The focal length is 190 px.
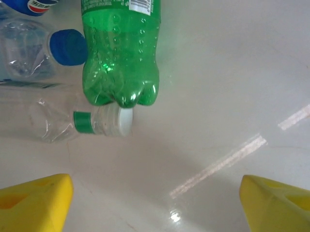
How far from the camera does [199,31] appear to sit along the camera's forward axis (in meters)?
0.165

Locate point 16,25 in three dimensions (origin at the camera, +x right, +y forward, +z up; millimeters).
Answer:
(-126, 173, 83)

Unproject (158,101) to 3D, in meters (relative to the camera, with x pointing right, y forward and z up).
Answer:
(0.005, 0.197, 0.015)

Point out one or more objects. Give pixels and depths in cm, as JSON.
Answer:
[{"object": "green-tinted plastic bottle", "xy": [121, 48], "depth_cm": 13.3}, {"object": "white cap", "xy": [126, 121], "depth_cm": 19.5}]

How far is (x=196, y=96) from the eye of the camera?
0.600 feet

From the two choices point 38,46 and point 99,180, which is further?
point 99,180

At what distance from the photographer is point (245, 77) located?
0.165 metres

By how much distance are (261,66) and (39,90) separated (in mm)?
206

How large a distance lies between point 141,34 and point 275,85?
118 mm

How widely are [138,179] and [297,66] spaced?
0.198 m

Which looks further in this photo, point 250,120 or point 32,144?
point 32,144

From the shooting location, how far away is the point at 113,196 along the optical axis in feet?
0.850

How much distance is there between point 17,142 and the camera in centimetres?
29.2

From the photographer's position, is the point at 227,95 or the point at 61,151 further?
the point at 61,151

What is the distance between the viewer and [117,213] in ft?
0.874

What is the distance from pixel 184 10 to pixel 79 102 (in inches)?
5.10

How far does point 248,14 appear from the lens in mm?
150

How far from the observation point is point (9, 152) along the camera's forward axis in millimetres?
306
